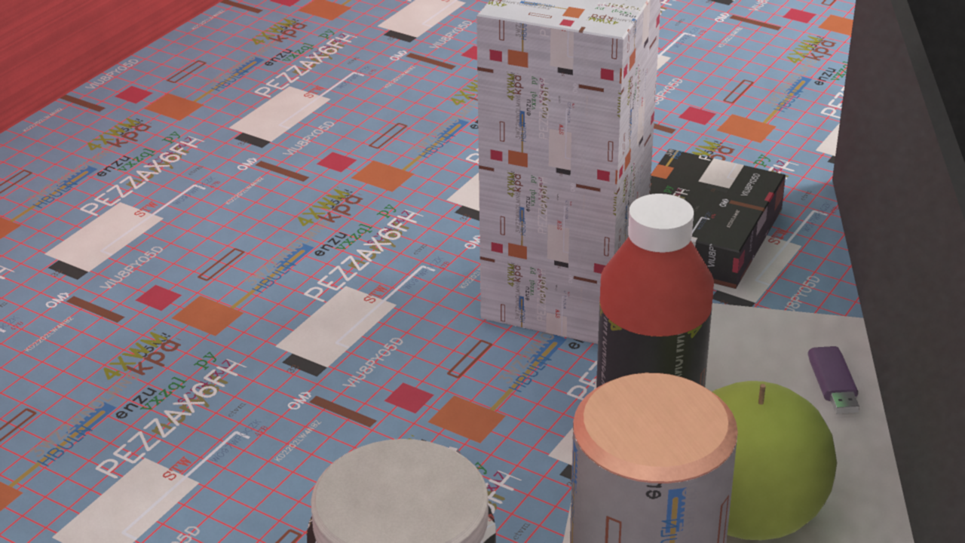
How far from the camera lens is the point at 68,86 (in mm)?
1138

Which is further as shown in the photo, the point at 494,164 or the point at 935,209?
the point at 494,164

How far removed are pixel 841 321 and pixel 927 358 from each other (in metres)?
0.16

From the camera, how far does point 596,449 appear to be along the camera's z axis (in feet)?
2.13

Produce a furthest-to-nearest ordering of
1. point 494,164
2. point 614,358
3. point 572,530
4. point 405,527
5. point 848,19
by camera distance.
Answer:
point 848,19 → point 494,164 → point 614,358 → point 572,530 → point 405,527

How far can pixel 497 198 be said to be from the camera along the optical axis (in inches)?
34.25

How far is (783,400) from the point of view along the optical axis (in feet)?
2.48

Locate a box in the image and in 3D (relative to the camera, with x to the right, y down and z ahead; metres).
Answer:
(560,152), at (0.040, -0.061, 0.839)

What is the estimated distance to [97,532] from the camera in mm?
787

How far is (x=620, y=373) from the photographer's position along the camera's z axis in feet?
2.63

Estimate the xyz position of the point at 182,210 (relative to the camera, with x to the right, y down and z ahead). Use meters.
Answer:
(-0.185, -0.038, 1.018)

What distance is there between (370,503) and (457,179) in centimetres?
42.4

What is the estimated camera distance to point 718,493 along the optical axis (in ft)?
2.15

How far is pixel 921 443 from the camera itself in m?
0.76

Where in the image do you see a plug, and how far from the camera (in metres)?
(834, 378), 0.862 metres

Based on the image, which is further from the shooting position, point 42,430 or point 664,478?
point 42,430

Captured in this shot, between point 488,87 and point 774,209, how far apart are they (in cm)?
23.9

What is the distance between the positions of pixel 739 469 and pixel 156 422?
30.7 centimetres

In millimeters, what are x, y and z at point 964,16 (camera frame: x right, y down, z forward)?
(280, -148, 958)
